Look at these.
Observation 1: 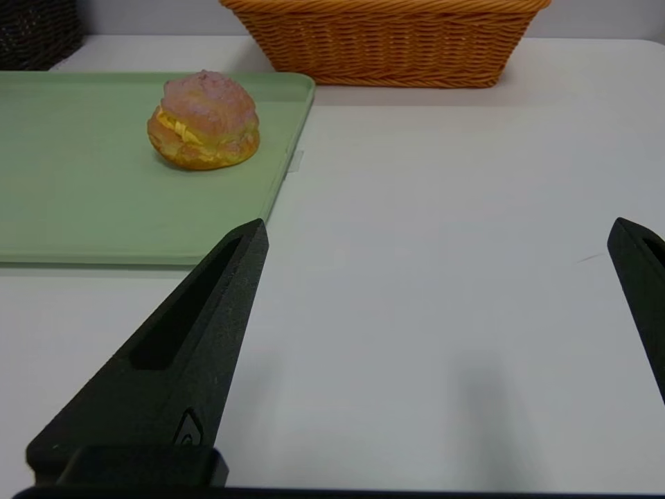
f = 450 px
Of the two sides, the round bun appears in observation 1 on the left.
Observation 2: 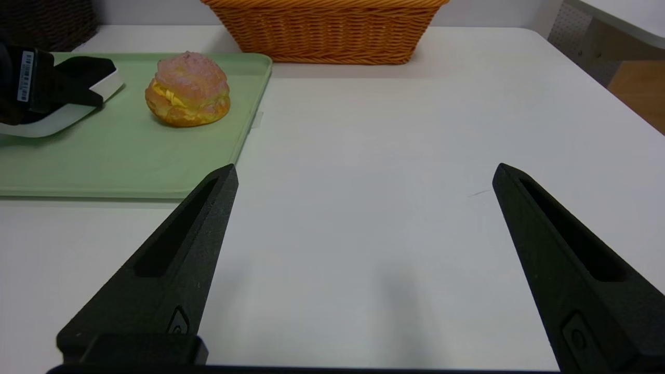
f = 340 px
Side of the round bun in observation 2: left.
